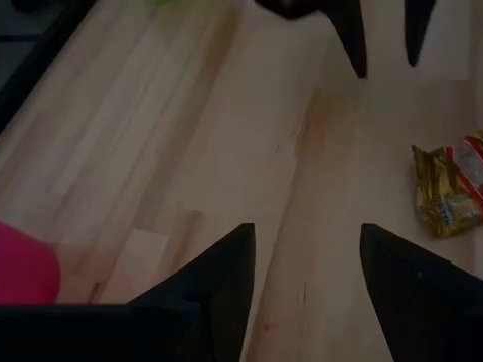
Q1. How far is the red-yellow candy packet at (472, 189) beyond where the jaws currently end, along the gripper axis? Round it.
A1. 12 centimetres.

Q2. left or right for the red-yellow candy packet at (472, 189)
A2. Right.

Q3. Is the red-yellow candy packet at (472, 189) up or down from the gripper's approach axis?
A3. Down.

